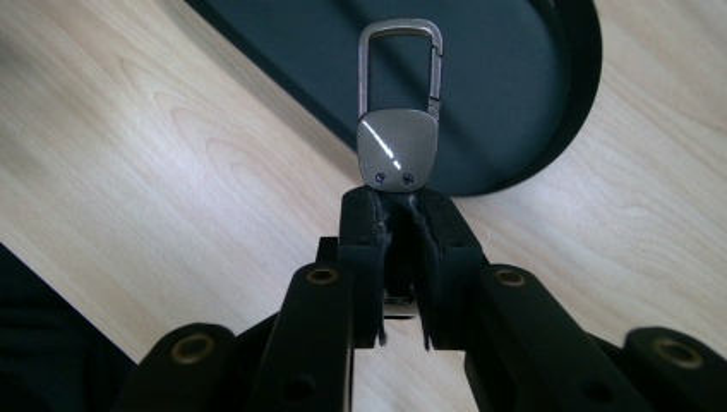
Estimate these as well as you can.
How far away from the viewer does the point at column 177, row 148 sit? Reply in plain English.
23.4cm from the camera.
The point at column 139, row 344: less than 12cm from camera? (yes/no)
No.
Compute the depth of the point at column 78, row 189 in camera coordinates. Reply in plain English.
Approximately 23.6cm.
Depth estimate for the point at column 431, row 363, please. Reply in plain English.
Somewhere near 23.7cm.
